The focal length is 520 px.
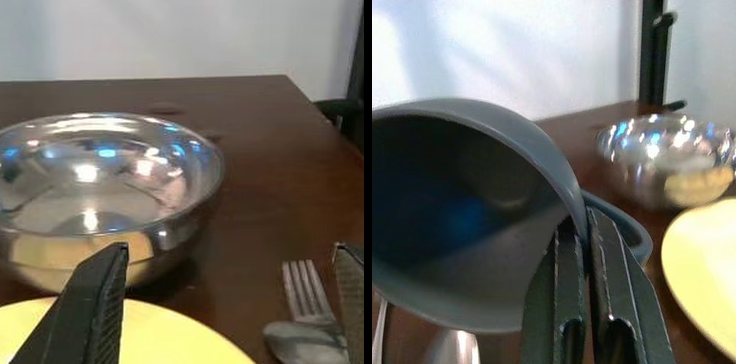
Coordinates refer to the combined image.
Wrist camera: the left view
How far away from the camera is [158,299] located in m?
0.297

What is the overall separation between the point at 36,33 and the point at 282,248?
73.6 centimetres

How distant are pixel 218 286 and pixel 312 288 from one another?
0.057m

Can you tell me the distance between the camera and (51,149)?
0.351 m

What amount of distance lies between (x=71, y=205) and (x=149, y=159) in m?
0.060

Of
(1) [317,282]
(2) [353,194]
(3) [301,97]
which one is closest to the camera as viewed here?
(1) [317,282]

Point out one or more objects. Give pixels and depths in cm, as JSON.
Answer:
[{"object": "spoon", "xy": [314, 354], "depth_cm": 25.7}, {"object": "fork", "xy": [309, 289], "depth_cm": 30.7}]

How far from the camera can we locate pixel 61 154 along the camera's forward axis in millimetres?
352

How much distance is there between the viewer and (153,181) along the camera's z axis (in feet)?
1.118

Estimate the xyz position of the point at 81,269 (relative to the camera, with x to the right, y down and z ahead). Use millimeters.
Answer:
(-19, 17, 98)

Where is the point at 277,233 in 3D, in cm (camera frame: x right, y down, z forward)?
(6.7, 3.6, 36.1)

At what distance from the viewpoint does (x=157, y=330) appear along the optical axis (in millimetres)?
257

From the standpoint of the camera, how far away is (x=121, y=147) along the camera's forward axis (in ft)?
1.177

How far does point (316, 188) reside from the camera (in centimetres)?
42.2

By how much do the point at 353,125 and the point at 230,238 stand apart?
63.1 centimetres

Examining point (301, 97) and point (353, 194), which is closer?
point (353, 194)

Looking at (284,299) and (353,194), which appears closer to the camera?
(284,299)

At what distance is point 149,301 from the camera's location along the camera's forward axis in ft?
0.970
